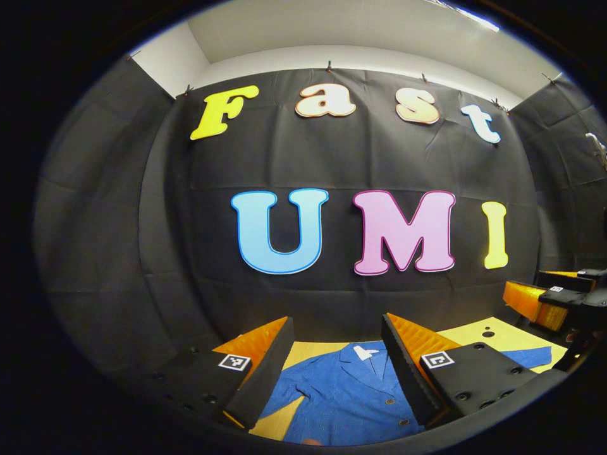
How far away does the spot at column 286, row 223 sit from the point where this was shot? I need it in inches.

The spot at column 286, row 223 sits about 25.5 in away.

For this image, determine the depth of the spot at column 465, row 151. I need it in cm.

Its depth is about 54.1 cm.

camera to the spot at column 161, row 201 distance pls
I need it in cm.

Somewhere near 69.6 cm.

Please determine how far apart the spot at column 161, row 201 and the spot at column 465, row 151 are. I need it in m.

The distance is about 1.240 m.

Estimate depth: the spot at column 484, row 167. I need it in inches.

20.0 in.

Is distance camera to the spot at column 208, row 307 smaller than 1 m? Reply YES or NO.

YES

